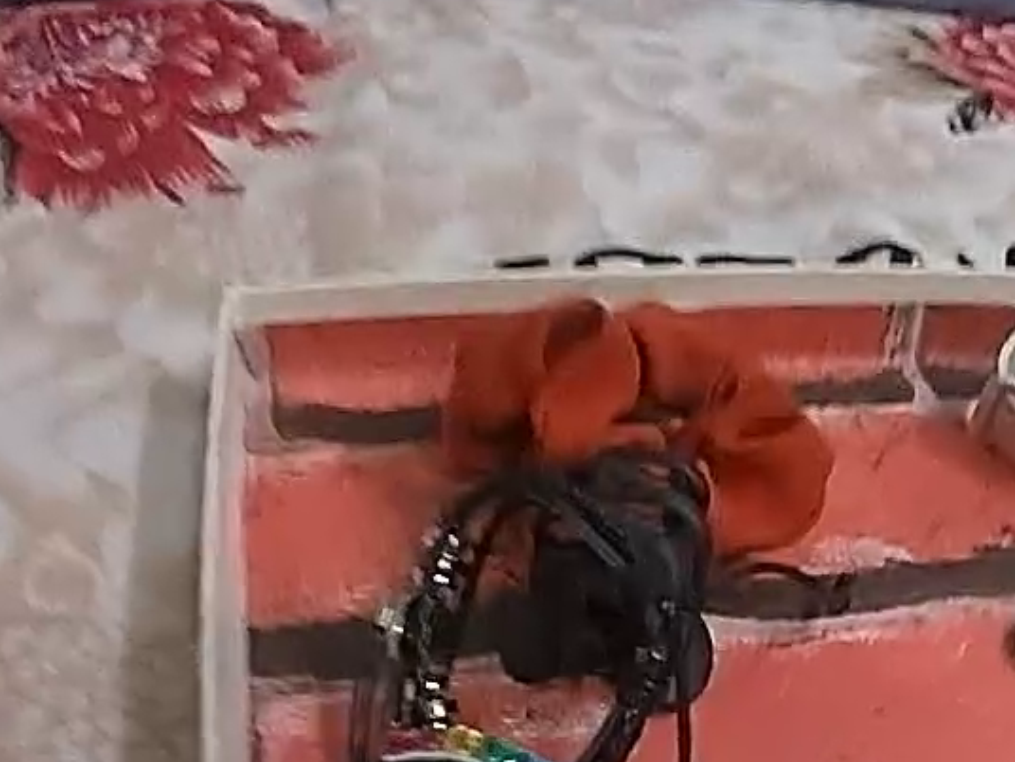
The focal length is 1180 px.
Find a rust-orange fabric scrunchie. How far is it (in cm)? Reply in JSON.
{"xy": [552, 385], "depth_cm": 26.4}
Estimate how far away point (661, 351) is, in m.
0.29
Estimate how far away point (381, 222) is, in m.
0.41
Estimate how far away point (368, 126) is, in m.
0.47
